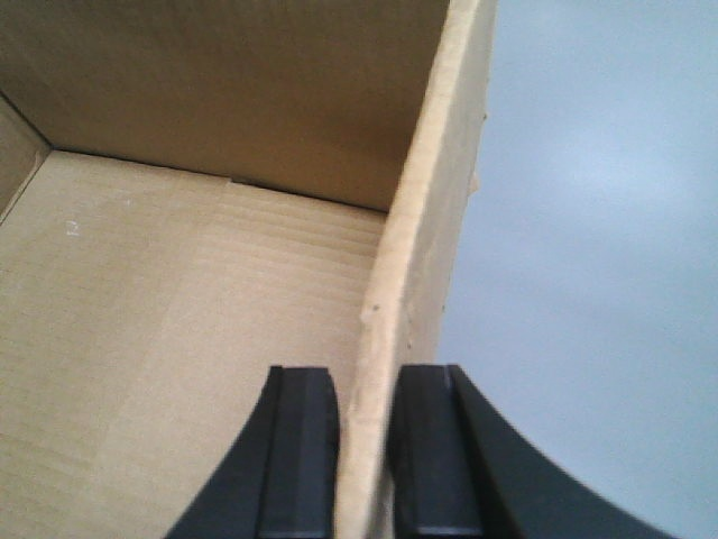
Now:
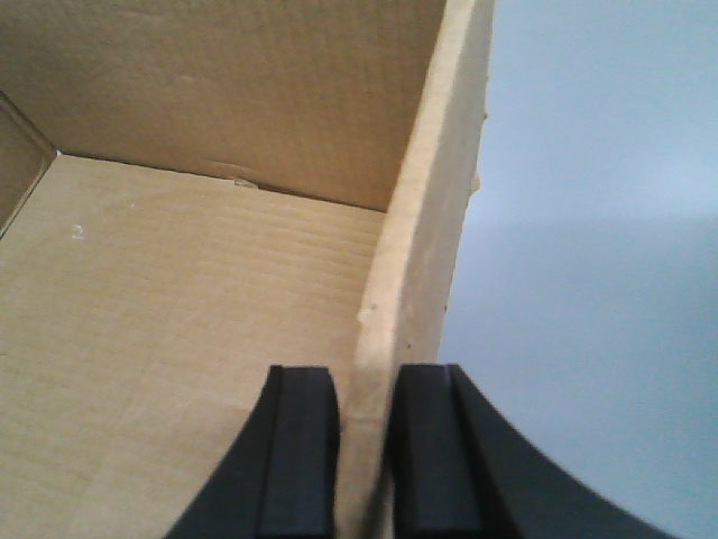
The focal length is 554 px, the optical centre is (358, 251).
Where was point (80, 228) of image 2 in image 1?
[75, 224]
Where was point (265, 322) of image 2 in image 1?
[258, 322]
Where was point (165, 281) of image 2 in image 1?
[156, 279]
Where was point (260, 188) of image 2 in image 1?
[258, 186]
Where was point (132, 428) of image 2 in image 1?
[122, 430]
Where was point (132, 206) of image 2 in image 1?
[124, 203]
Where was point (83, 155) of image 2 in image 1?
[74, 151]
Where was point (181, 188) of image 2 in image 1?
[173, 184]
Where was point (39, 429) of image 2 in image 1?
[26, 430]
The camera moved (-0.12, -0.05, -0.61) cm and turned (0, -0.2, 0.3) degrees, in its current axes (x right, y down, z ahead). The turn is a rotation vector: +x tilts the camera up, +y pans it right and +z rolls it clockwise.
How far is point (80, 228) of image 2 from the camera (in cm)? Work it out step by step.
Match in image 1: (75, 224)
Lens distortion: small
Without the rotation = (75, 224) rotated by (0, 0.2, -0.3) degrees = (77, 226)
Disparity in x = 77 - 80 = -3 px, too small to triangulate
Estimated depth ≈ 35.5 cm
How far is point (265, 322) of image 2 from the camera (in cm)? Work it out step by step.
Match in image 1: (258, 322)
Lens distortion: small
Without the rotation = (258, 322) rotated by (0, 0.2, -0.3) degrees = (260, 322)
Disparity in x = 260 - 265 = -5 px, too small to triangulate
Estimated depth ≈ 31.0 cm
